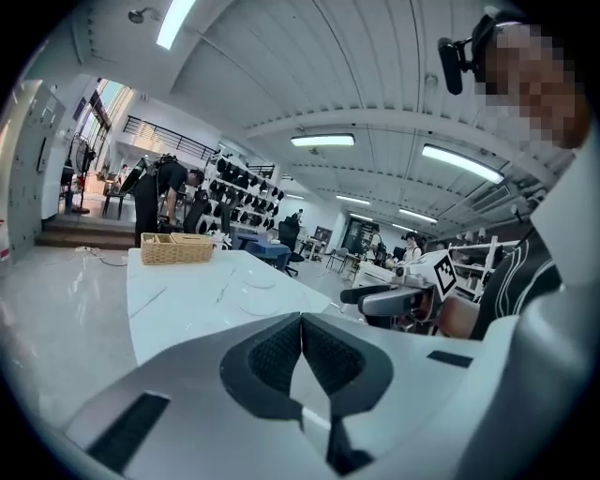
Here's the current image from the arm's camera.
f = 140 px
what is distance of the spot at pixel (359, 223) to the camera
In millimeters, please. 4929
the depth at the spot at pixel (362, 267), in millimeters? 1896
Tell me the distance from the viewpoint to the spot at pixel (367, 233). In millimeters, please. 4783
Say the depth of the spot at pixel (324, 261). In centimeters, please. 487.0
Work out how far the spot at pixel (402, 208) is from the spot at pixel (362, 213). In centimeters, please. 145.3
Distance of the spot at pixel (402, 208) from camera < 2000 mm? nope
